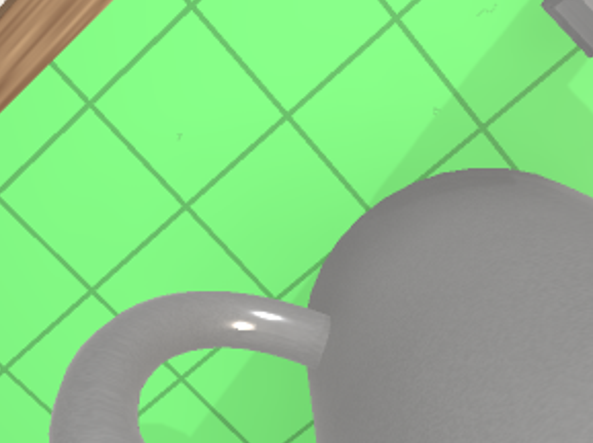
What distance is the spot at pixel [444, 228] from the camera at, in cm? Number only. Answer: 11.2
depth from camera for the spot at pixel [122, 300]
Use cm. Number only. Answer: 14.9
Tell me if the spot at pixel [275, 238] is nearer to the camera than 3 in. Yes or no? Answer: No
